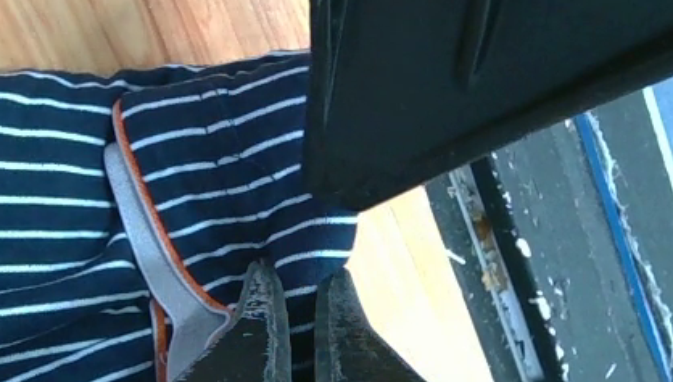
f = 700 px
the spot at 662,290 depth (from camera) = 30.7 cm
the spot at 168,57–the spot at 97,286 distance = 5.8 cm
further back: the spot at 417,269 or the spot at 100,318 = the spot at 417,269
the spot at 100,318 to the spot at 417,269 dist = 10.4 cm
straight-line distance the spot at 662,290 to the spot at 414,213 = 15.4 cm
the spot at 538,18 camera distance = 9.0 cm
